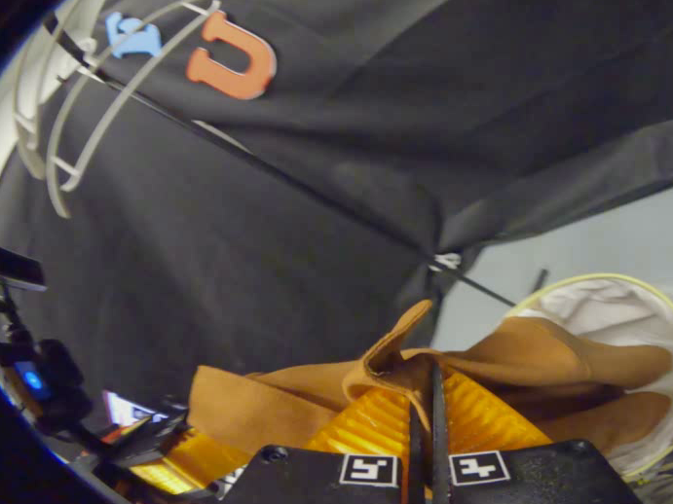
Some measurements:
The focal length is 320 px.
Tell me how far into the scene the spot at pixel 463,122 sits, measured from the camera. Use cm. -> It's 69.6 centimeters away.
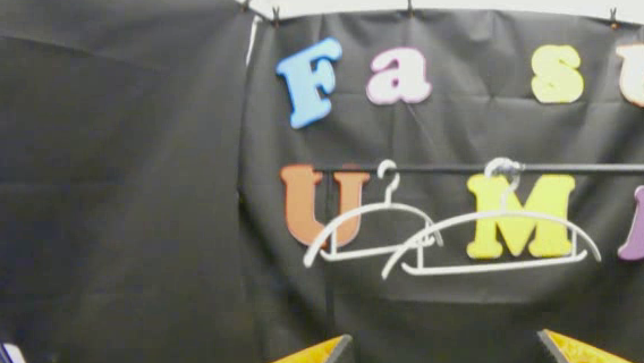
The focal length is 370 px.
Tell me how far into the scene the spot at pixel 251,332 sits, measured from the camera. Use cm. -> It's 122.7 centimeters away.
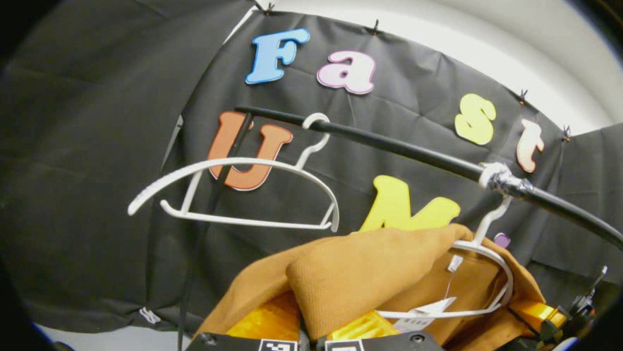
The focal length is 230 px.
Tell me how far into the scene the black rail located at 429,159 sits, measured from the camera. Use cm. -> It's 20.2 centimeters away.
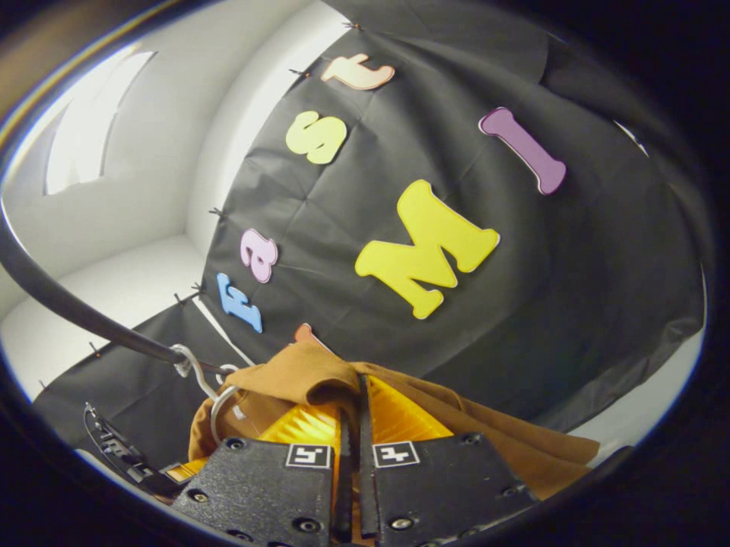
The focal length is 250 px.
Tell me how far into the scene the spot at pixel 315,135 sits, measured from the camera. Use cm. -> It's 67.0 centimeters away.
